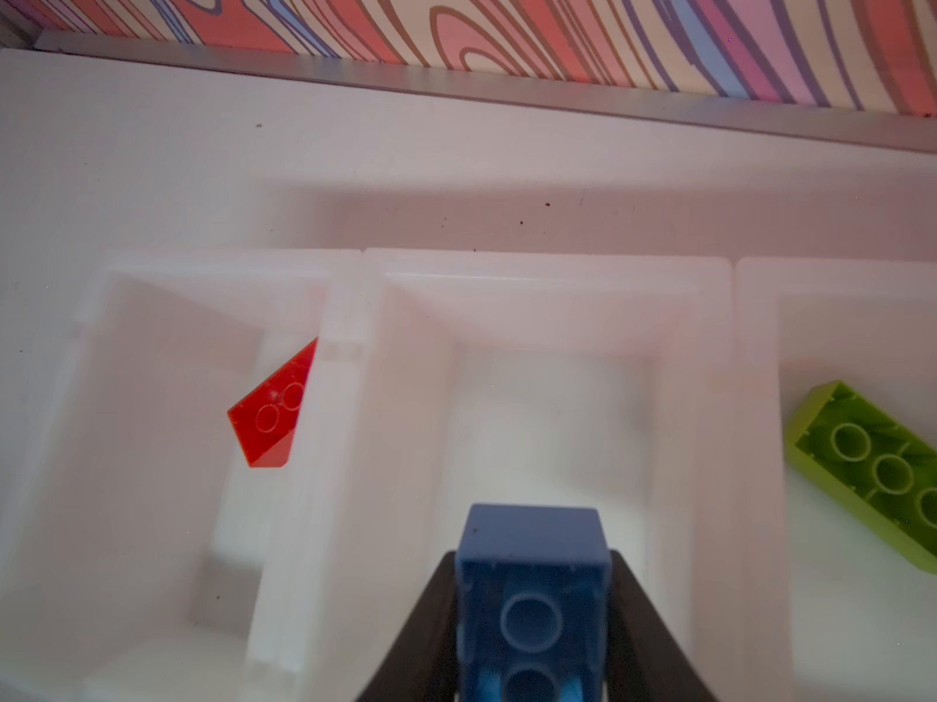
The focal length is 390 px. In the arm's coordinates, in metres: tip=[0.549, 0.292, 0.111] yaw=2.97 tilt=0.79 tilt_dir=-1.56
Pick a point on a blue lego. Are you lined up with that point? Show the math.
Blue lego: pixel (553, 649)
Spot straight below the gripper: (521, 573)
Error right in the picture ≈ 0.009 m
Error up in the picture ≈ -0.010 m
Picture right, in the arm's axes = (cos(yaw), sin(yaw)) = (cos(2.97), sin(2.97)) = (-0.985, 0.171)
Picture up, in the arm's axes = (-sin(yaw), cos(yaw)) = (-0.171, -0.985)
Move = error right × picture right + error up × picture up = 0.009 × (-0.985, 0.171) + (-0.010) × (-0.171, -0.985) = (-0.007, 0.011) m
Target = tip + move = (0.549, 0.292) + (-0.007, 0.011) = (0.542, 0.303) m
Length of the move = √((-0.007)² + 0.011²) = 0.013 m
Lined up (within 0.02 m)? 0.013 < 0.02, so yes
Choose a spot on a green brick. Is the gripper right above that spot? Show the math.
Green brick: pixel (932, 510)
Spot straight below the gripper: (521, 573)
Error right in the picture ≈ 0.136 m
Error up in the picture ≈ 0.009 m
Picture right, in the arm's axes = (cos(yaw), sin(yaw)) = (cos(2.97), sin(2.97)) = (-0.985, 0.171)
Picture up, in the arm's axes = (-sin(yaw), cos(yaw)) = (-0.171, -0.985)
Move = error right × picture right + error up × picture up = 0.136 × (-0.985, 0.171) + 0.009 × (-0.171, -0.985) = (-0.135, 0.014) m
Target = tip + move = (0.549, 0.292) + (-0.135, 0.014) = (0.414, 0.306) m
Length of the move = √((-0.135)² + 0.014²) = 0.136 m
Lined up (within 0.02 m)? 0.136 ≥ 0.02, so no
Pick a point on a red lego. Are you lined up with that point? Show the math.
Red lego: pixel (264, 415)
Spot straight below the gripper: (521, 573)
Error right in the picture ≈ -0.138 m
Error up in the picture ≈ 0.048 m
Picture right, in the arm's axes = (cos(yaw), sin(yaw)) = (cos(2.97), sin(2.97)) = (-0.985, 0.171)
Picture up, in the arm's axes = (-sin(yaw), cos(yaw)) = (-0.171, -0.985)
Move = error right × picture right + error up × picture up = -0.138 × (-0.985, 0.171) + 0.048 × (-0.171, -0.985) = (0.128, -0.071) m
Target = tip + move = (0.549, 0.292) + (0.128, -0.071) = (0.677, 0.221) m
Length of the move = √(0.128² + (-0.071)²) = 0.146 m
Lined up (within 0.02 m)? 0.146 ≥ 0.02, so no
